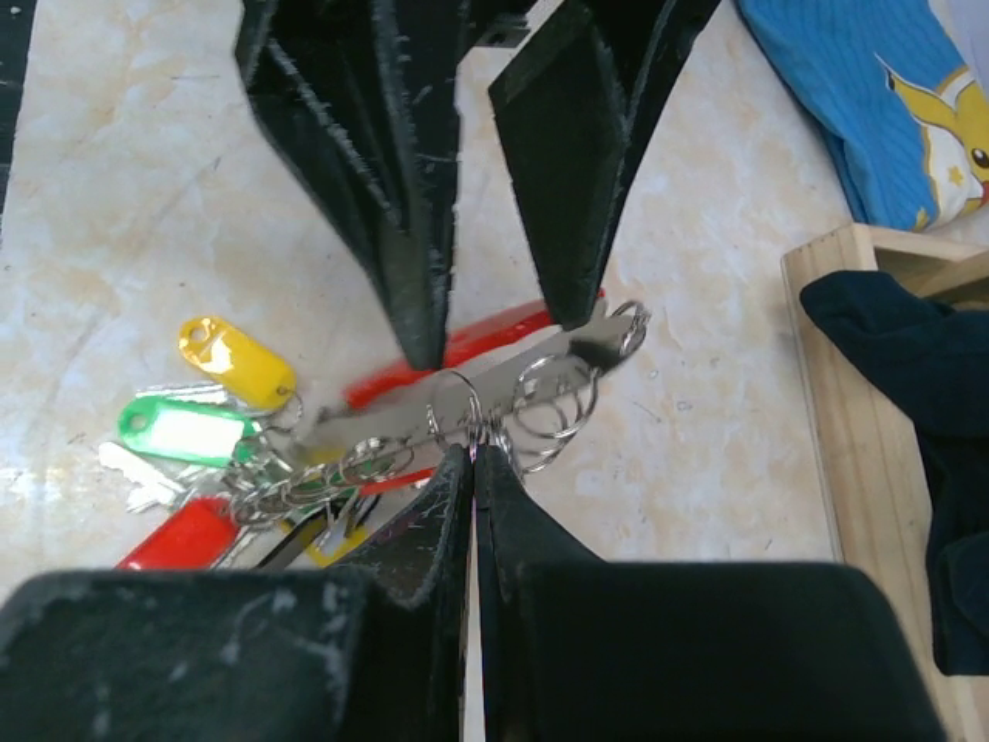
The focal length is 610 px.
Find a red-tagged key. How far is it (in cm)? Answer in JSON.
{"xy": [197, 534], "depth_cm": 20.6}
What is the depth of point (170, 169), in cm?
24.8
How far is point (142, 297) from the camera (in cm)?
23.2
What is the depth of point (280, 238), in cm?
26.0
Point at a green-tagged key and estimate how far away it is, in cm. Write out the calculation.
Position in the image: (156, 425)
Endpoints: (119, 420), (238, 440)
Apparent size = sqrt((238 - 119)^2 + (440 - 420)^2) = 121 px
Physical size: about 4.2 cm
Depth = focal length * physical size / apparent size = 610 * 4.2 / 121 = 21.2 cm
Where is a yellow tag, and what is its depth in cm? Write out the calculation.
Position in the image: (214, 347)
Endpoints: (186, 324), (287, 397)
Apparent size = sqrt((287 - 186)^2 + (397 - 324)^2) = 125 px
Physical size: about 4.8 cm
Depth = focal length * physical size / apparent size = 610 * 4.8 / 125 = 23.4 cm
